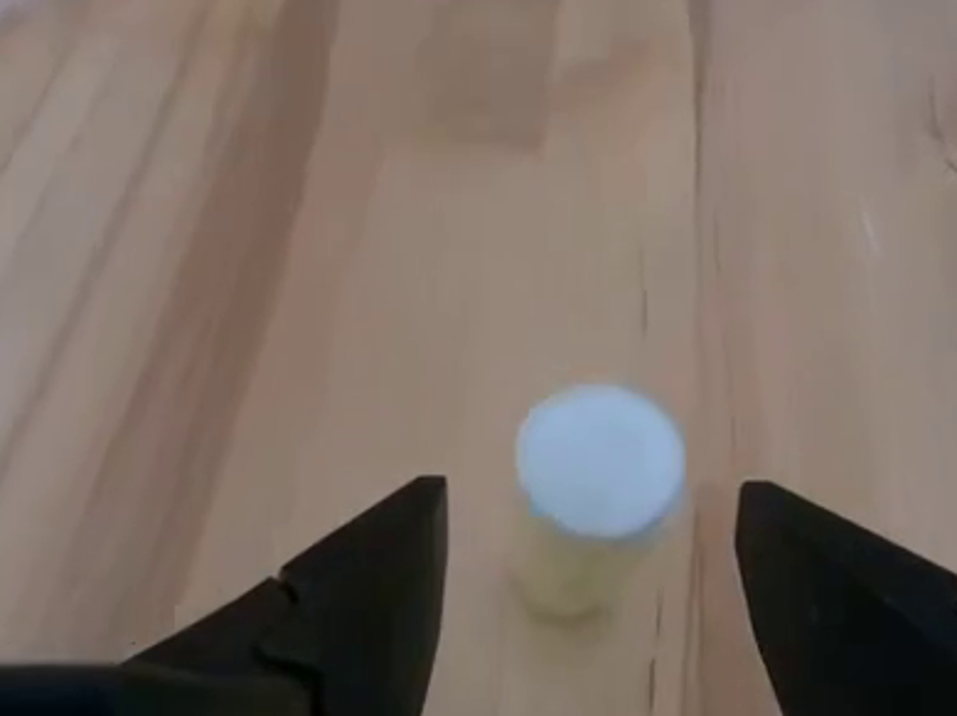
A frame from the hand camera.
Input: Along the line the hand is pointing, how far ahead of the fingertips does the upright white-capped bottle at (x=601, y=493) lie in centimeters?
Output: 1.2 cm
